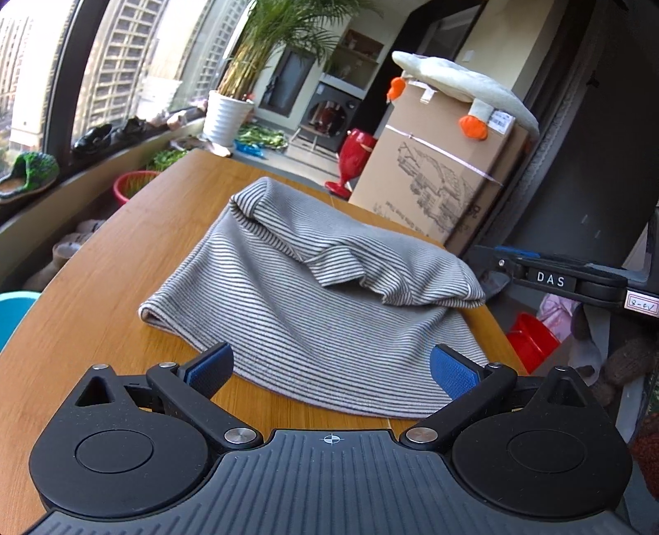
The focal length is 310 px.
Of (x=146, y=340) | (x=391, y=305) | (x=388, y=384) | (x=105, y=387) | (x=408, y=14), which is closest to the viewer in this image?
(x=105, y=387)

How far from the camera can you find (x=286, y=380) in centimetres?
21.5

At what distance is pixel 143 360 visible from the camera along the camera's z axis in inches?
7.01

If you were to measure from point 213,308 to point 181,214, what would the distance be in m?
0.194

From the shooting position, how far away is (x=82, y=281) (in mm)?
204

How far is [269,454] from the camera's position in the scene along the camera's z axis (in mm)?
51

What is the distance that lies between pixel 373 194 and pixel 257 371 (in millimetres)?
1032

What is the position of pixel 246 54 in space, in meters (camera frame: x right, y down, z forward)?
(-0.573, -1.500, 1.678)

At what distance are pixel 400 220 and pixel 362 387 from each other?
0.863m

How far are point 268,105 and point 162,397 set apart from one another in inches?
166.30

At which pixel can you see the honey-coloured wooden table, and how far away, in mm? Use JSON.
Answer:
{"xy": [124, 264], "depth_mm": 246}

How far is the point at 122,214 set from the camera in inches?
12.25

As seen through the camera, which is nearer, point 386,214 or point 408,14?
point 386,214

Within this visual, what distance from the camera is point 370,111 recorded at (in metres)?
3.751

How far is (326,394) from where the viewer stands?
21.9 cm

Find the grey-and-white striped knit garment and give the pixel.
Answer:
(313, 305)

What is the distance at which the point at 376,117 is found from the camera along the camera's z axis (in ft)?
12.346

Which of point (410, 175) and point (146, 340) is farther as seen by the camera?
point (410, 175)

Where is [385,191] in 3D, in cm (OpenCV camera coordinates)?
(20.2, -29.8, 109.5)
